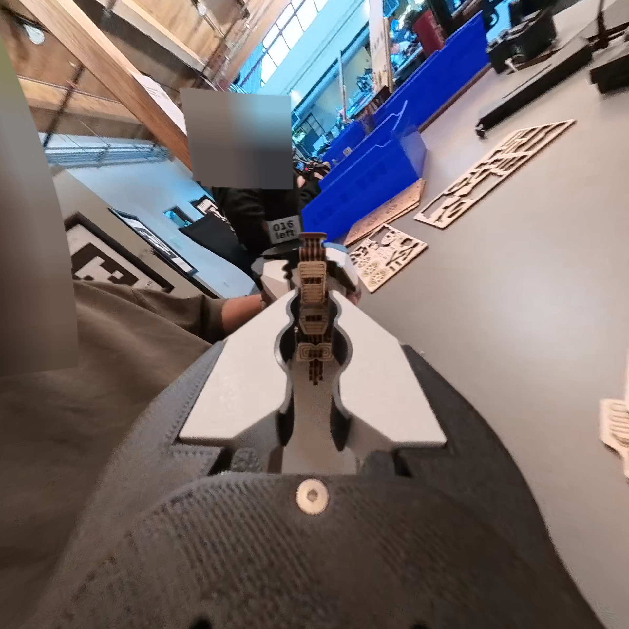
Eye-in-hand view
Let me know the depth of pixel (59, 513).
Estimated at 179 millimetres.
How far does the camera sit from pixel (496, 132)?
I'd estimate 400 millimetres.
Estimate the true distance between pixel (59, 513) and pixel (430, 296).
approx 338 millimetres
